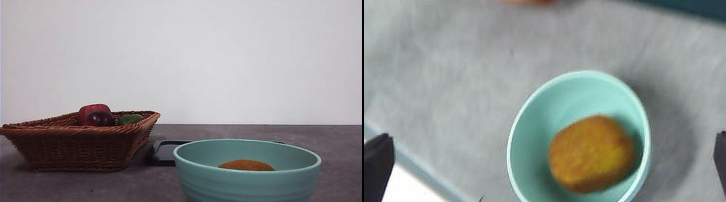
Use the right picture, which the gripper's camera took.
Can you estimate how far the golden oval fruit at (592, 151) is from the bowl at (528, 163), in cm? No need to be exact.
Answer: 6 cm
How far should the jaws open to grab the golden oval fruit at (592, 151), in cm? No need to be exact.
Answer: 7 cm
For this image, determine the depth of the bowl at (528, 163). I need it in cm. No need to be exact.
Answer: 37 cm
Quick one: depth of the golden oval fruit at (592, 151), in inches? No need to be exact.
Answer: 13 in
